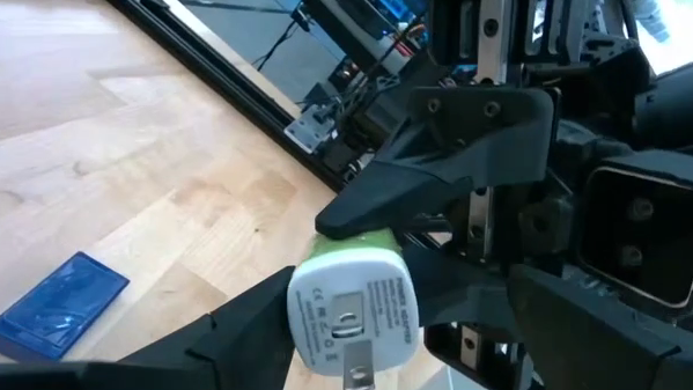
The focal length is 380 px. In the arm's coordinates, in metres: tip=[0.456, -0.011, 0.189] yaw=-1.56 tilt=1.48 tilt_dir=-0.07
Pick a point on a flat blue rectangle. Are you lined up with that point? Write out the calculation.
Flat blue rectangle: pixel (60, 302)
Going straight down, the gripper lands: below the picture
Offset right in the picture ≈ -0.088 m
Offset up in the picture ≈ 0.068 m
Picture right, in the arm's axes = (cos(yaw), sin(yaw)) = (cos(-1.56), sin(-1.56)) = (0.011, -1.000)
Picture up, in the arm's axes = (-sin(yaw), cos(yaw)) = (1.000, 0.011)
Move = offset right × picture right + offset up × picture up = -0.088 × (0.011, -1.000) + 0.068 × (1.000, 0.011) = (0.067, 0.089) m
Goal = tip + move = (0.456, -0.011) + (0.067, 0.089) = (0.523, 0.078) m
Distance to move = √(0.067² + 0.089²) = 0.111 m
Lined up (within 0.02 m)? 0.111 ≥ 0.02, so no
